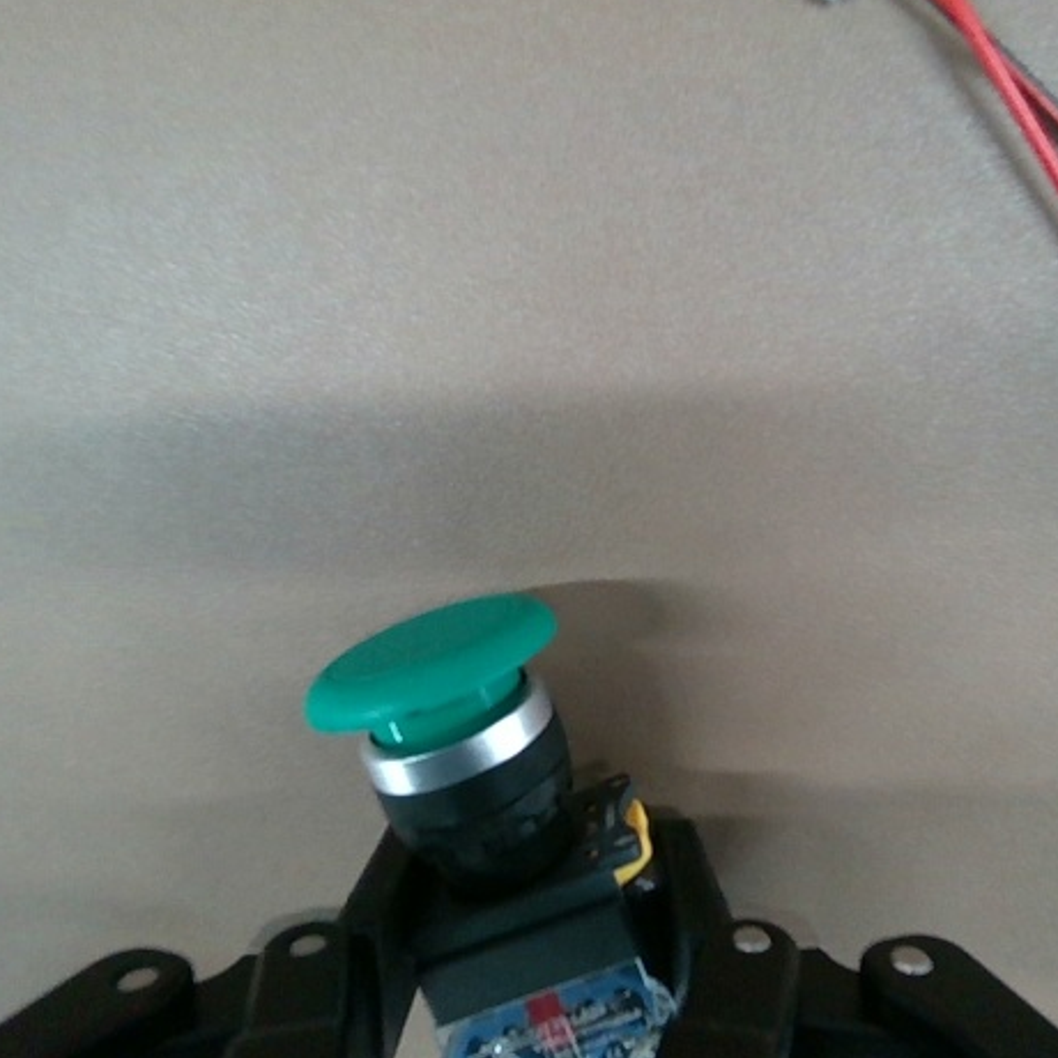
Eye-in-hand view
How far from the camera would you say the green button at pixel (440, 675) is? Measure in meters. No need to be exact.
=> 0.13m.
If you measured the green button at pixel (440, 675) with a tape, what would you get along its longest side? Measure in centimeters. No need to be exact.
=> Around 4cm, longest side.
